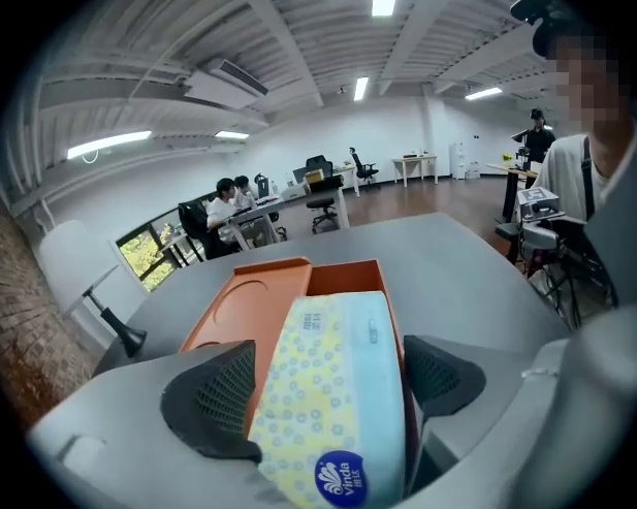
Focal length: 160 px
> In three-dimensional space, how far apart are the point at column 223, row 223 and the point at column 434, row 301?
About 188.9 cm
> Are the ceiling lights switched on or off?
The ceiling lights are switched on.
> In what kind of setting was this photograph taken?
A large indoor office or workspace.
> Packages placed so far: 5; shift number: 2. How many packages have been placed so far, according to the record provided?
5 packages.
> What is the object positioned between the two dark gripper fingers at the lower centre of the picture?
It is a yellow and light blue package of Vinda tissues.
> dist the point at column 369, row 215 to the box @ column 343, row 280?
About 259.7 cm
